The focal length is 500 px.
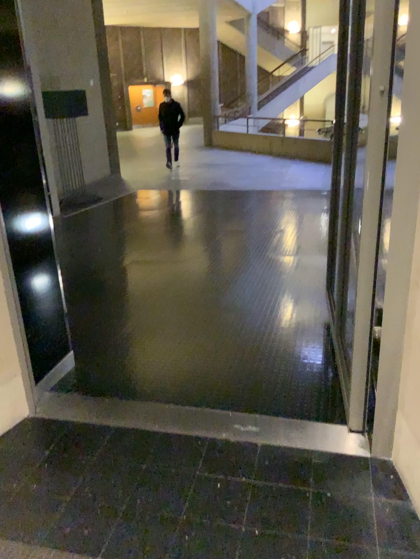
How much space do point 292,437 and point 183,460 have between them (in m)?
0.43

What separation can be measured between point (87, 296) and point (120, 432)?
127 cm

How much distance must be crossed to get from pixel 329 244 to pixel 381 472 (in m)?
1.09

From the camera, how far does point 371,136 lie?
1.53 m

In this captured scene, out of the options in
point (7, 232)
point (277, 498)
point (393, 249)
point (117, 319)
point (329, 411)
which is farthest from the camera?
point (117, 319)

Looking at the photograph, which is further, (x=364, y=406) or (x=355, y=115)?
(x=355, y=115)

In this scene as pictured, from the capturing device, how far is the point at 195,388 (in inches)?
92.1

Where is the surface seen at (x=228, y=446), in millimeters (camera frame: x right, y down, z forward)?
(70, 640, 1919)

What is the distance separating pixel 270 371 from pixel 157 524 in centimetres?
104

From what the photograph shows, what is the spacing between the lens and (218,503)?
1.66m

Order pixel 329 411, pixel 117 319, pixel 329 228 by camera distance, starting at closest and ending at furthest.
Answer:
pixel 329 411 → pixel 329 228 → pixel 117 319

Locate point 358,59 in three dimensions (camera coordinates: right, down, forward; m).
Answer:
(0.63, -0.94, 2.11)

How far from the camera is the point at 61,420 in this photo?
2.10m

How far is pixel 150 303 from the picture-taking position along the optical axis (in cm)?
331

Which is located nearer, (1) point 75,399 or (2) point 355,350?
(2) point 355,350

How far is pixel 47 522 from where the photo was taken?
1614mm

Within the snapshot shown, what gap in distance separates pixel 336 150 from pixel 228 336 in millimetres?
1177

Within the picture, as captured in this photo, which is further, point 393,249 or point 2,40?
point 2,40

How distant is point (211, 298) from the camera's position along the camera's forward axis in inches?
131

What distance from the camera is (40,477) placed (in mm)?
1797

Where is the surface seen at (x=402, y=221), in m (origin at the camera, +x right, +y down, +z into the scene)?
(0.57, -0.17, 1.49)

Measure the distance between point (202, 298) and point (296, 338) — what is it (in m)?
0.79

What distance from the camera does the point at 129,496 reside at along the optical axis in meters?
1.70
